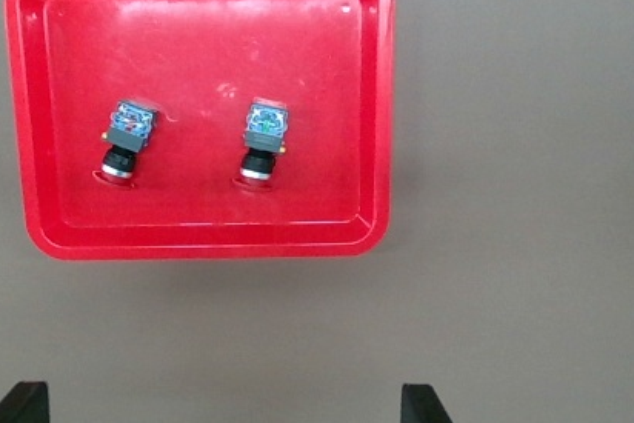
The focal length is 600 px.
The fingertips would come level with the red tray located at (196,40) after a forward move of 0.39 m.
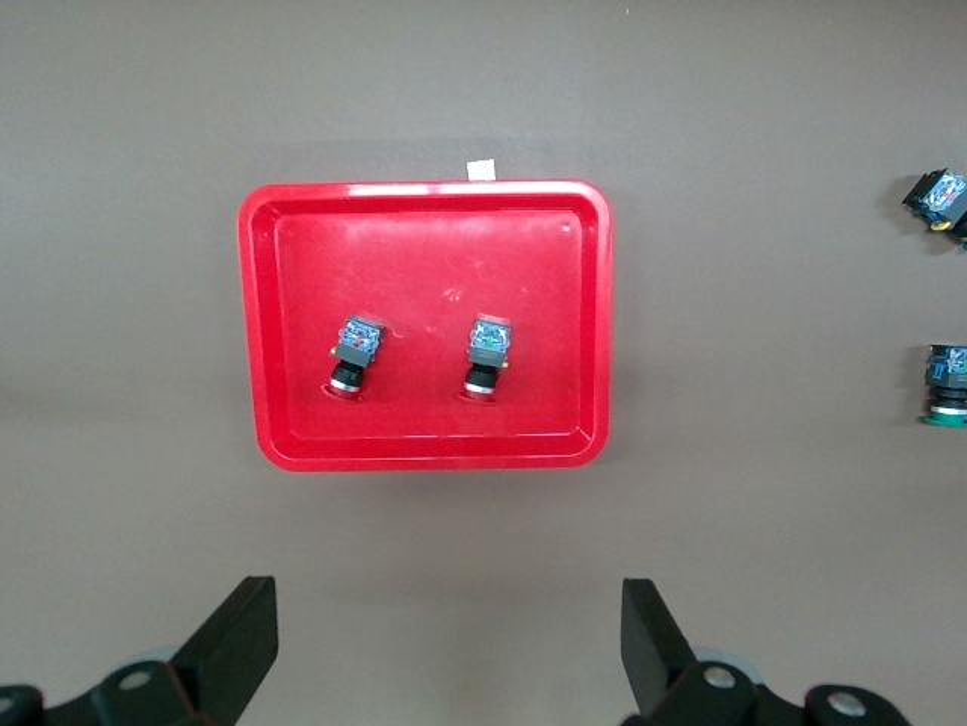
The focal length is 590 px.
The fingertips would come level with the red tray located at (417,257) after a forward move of 0.39 m.
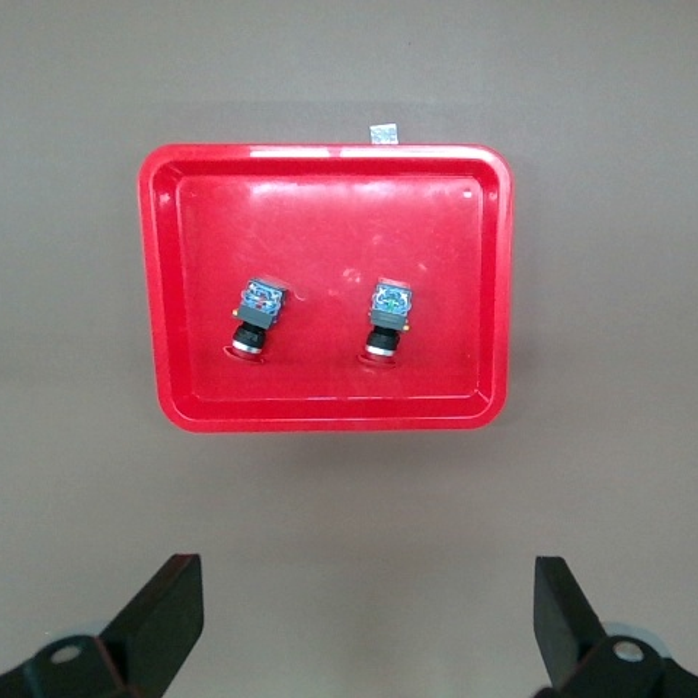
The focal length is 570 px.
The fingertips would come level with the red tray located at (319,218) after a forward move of 0.38 m.
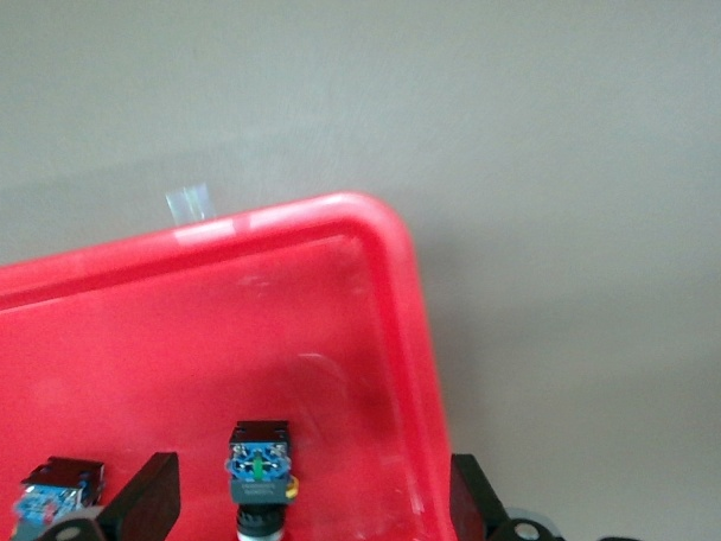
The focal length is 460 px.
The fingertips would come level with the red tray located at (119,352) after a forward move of 0.10 m.
